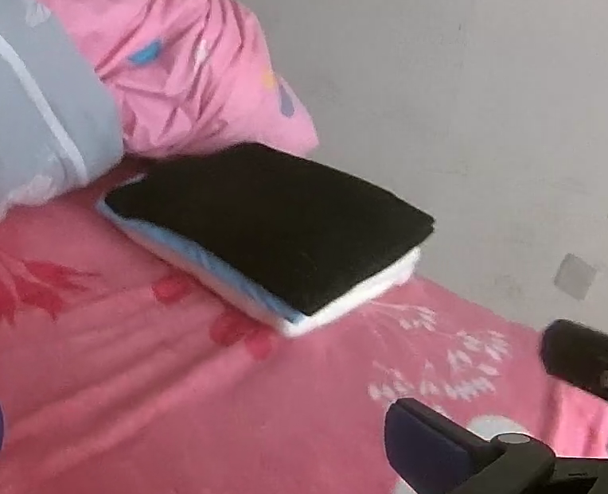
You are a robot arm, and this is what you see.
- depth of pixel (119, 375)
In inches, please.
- 18.0 inches
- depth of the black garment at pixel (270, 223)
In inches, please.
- 23.1 inches
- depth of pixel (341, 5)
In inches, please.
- 55.7 inches
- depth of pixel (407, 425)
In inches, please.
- 5.3 inches
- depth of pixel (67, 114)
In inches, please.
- 23.0 inches
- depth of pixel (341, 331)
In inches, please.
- 22.4 inches
